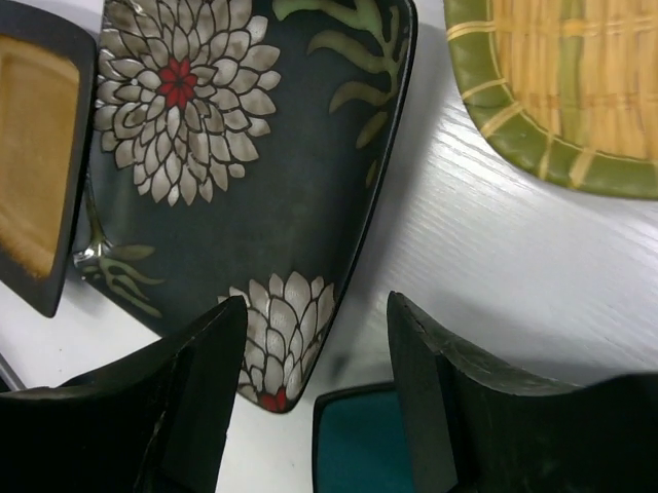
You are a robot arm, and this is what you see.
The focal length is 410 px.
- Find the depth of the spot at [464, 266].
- roughly 16.8 cm
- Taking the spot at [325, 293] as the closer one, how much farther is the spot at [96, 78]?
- roughly 7.8 cm
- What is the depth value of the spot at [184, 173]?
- roughly 23.2 cm
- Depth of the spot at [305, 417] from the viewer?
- roughly 21.7 cm
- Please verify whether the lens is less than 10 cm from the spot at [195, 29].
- no
